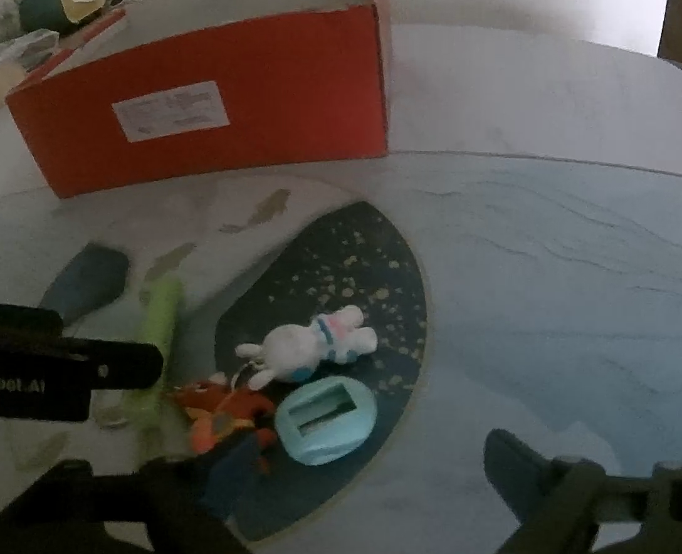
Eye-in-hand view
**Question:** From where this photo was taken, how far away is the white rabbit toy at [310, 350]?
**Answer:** Approximately 18 cm.

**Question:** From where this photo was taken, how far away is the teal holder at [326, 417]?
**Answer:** Approximately 16 cm.

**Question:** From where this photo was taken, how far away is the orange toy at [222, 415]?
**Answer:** Approximately 17 cm.

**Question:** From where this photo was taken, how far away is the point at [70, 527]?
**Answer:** Approximately 6 cm.

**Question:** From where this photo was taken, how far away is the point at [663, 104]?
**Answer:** Approximately 33 cm.

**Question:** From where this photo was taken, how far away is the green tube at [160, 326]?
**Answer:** Approximately 21 cm.

